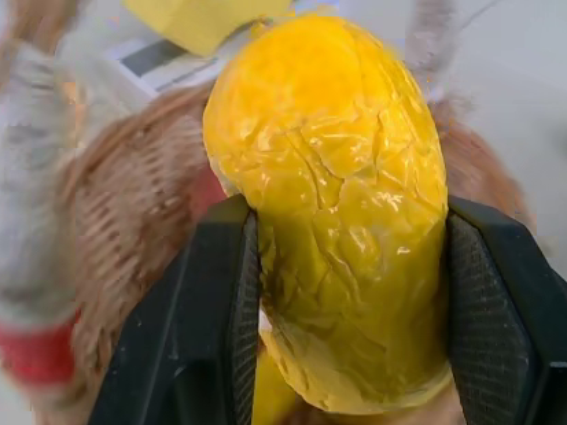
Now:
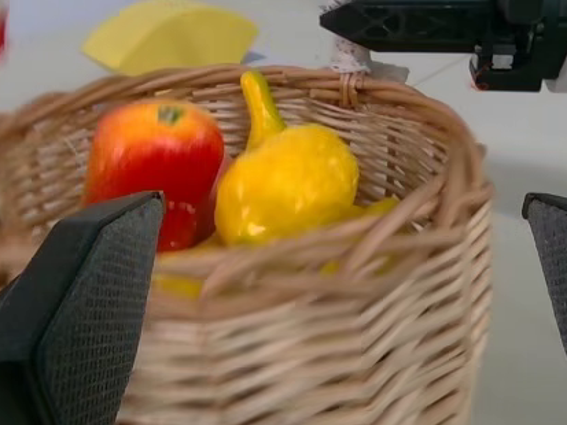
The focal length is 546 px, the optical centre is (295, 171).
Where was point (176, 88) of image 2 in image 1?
hidden
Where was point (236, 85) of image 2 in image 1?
hidden
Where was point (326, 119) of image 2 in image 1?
hidden
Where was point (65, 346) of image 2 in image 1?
on the gripper
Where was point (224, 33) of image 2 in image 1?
out of view
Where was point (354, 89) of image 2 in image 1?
hidden
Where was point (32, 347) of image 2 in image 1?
on the gripper
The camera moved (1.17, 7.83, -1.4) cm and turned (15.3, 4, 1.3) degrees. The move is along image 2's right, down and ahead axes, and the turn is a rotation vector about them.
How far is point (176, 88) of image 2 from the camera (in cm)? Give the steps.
Match in image 1: hidden, so can't triangulate
Depth ≈ 27.9 cm
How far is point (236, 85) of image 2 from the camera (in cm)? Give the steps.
Match in image 1: hidden, so can't triangulate
Depth ≈ 28.4 cm
